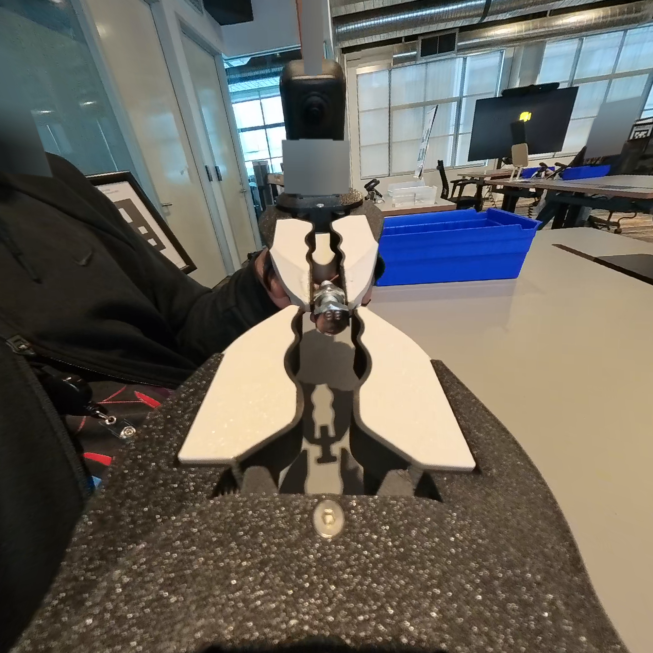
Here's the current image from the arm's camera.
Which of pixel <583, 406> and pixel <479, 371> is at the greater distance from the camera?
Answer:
pixel <479, 371>
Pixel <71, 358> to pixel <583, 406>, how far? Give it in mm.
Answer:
448 mm
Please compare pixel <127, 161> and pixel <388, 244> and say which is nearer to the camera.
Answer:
pixel <388, 244>
